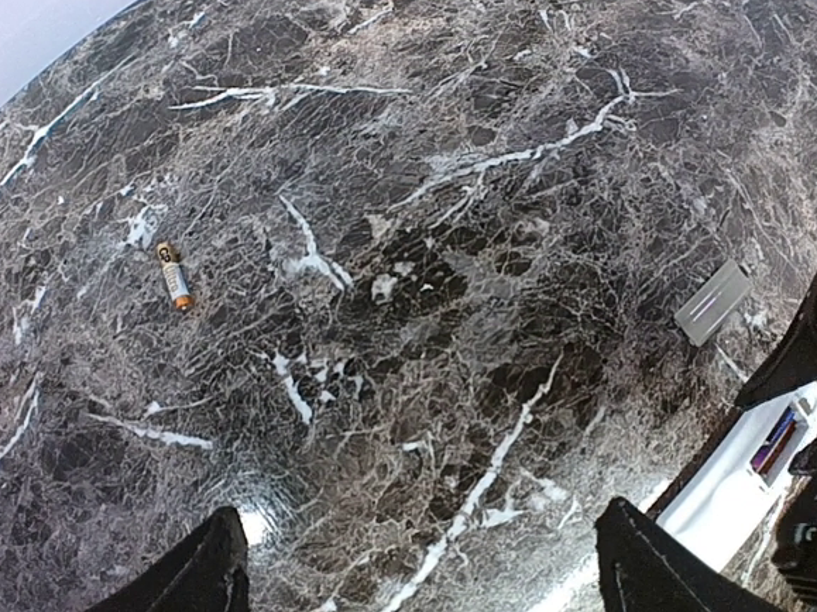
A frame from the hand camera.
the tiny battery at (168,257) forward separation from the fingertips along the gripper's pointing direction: 7 inches.
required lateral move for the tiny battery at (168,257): Left.
